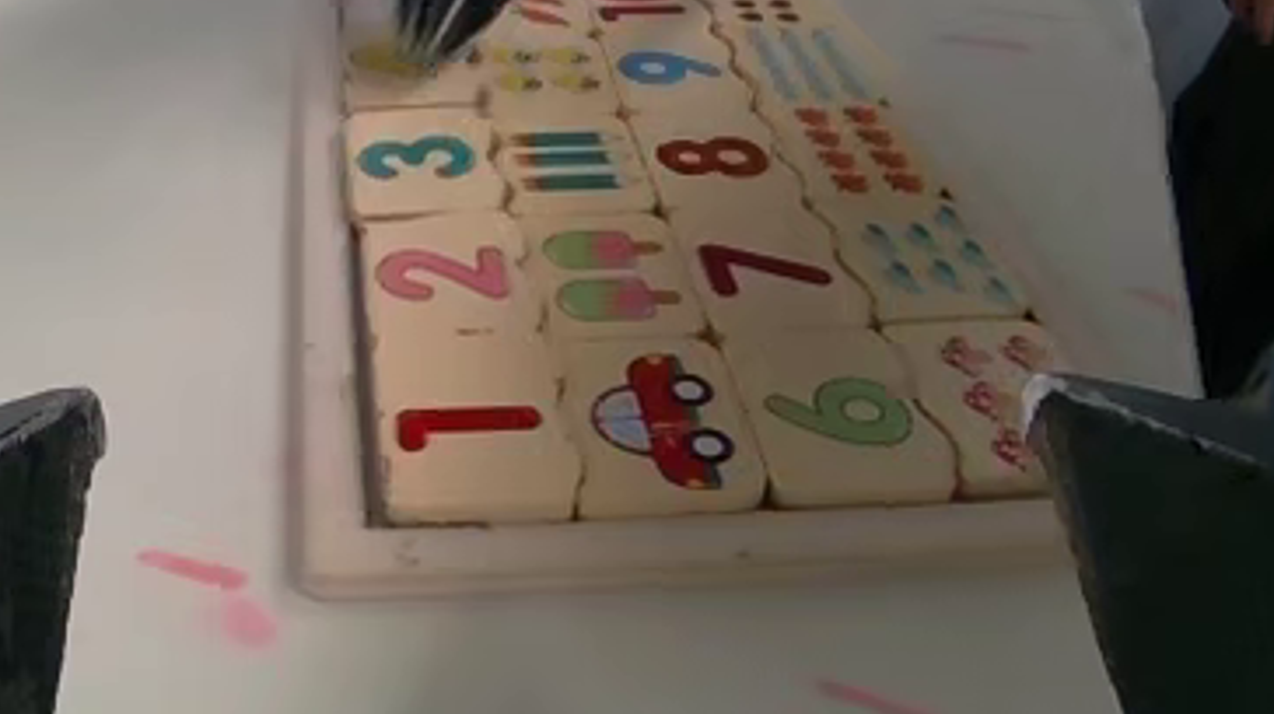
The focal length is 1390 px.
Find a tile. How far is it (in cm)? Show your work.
Pixel: (652, 407)
Edge pixels: (573, 431), (744, 421)
Span in the image = sqrt((744 - 573)^2 + (431 - 421)^2) = 171 px
Actual span: about 2.6 cm
Depth = focal length * actual span / span in the image = 1390 * 2.6 / 171 = 21.1 cm
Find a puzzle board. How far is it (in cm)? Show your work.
Pixel: (659, 313)
Edge pixels: (299, 285), (1020, 265)
Span in the image = sqrt((1020 - 299)^2 + (285 - 265)^2) = 721 px
Actual span: about 12.6 cm
Depth = focal length * actual span / span in the image = 1390 * 12.6 / 721 = 24.3 cm
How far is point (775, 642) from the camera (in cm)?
17.8
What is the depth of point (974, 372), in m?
0.22
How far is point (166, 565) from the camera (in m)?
0.18
